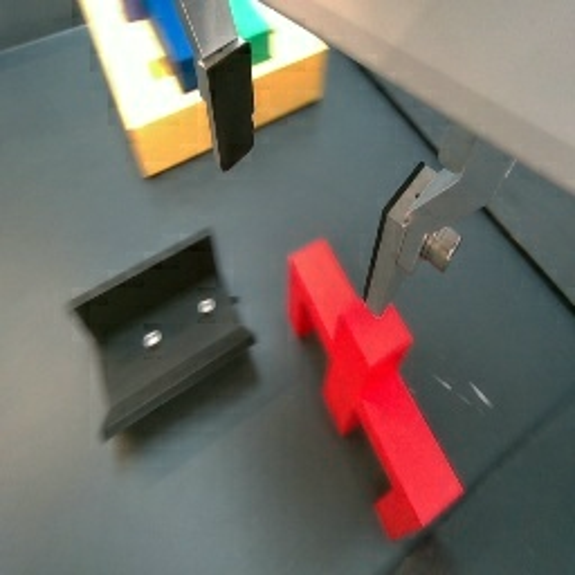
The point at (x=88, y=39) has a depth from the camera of 509 millimeters.
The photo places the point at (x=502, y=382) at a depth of 296 millimeters.
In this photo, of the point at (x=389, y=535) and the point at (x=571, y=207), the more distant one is the point at (x=571, y=207).
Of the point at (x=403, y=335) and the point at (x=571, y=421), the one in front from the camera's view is the point at (x=403, y=335).
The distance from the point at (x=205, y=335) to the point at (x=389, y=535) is 184 millimeters.
